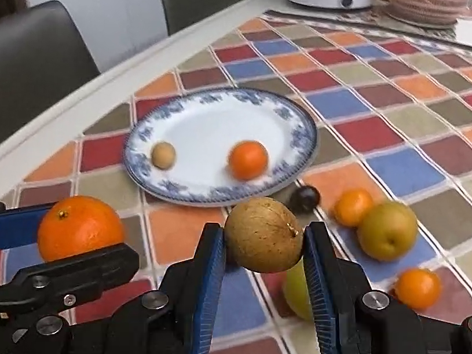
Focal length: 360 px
1. If the orange near 80,229 and the brown kiwi near 263,241 got mixed up and traded places, where would the brown kiwi near 263,241 sit relative to the orange near 80,229 afterward, right or left?
left
2. If you cut out the orange near 80,229 and the brown kiwi near 263,241 and pasted them in a row reversing their left-to-right order, which would be leftmost, the brown kiwi near 263,241 or the orange near 80,229?
the brown kiwi
